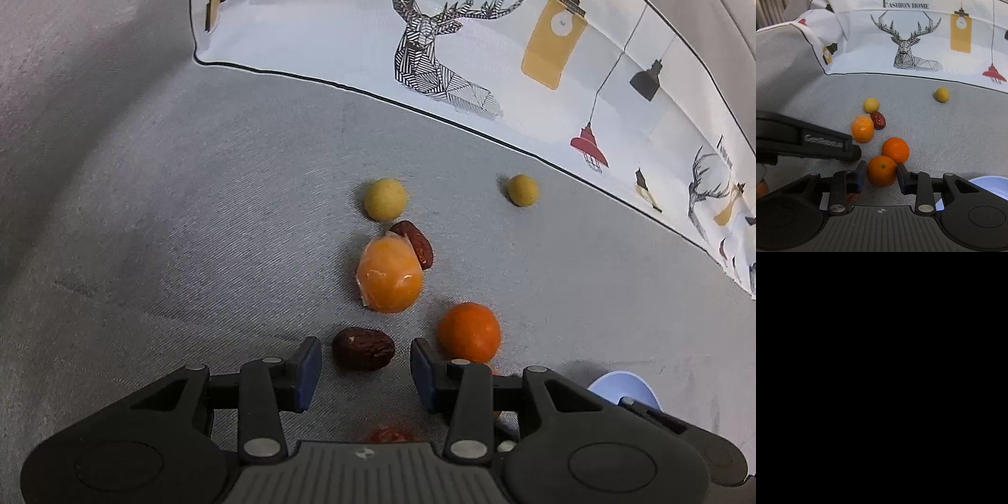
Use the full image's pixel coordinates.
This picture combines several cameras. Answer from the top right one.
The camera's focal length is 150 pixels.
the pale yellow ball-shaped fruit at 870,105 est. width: 29 mm
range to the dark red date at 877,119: 233 mm
